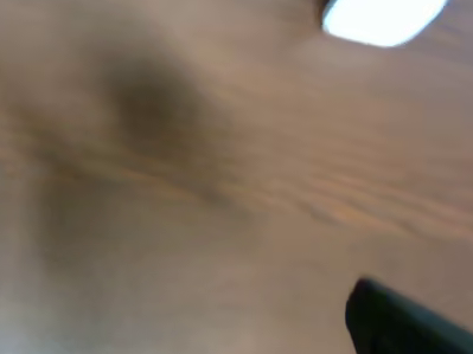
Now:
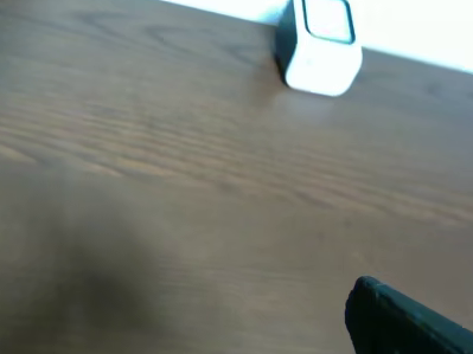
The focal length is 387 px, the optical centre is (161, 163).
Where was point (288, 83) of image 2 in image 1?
[325, 27]
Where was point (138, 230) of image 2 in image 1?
[92, 262]
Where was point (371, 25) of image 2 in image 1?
out of view
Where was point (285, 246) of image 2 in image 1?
[269, 281]
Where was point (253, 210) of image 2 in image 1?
[239, 231]
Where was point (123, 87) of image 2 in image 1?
[99, 37]
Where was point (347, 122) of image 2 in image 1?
[395, 89]
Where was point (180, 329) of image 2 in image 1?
out of view
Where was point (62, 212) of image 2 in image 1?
[1, 239]
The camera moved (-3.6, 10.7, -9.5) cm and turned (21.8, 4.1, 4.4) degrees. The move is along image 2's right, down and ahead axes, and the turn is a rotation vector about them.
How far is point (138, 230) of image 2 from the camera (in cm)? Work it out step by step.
Same point in image 1: (92, 262)
Lens distortion: small
Without the rotation = (92, 262) rotated by (-21.8, -4.1, -4.4) degrees = (61, 457)
Shift in y = 457 − 230 = 227 px
Pixels from centre = 457 − 163 = 294 px
Depth = (focal length × move down − pixels from centre × move ahead) ÷ shift = (387 × 10.7 − 294 × (-9.5)) ÷ 227 = (4140.9 − (-2793)) ÷ 227 = 6933.9 ÷ 227 = 30.5 cm
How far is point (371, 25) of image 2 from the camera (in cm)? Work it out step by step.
Same point in image 1: out of view, so can't triangulate
Estimated depth ≈ 60.2 cm
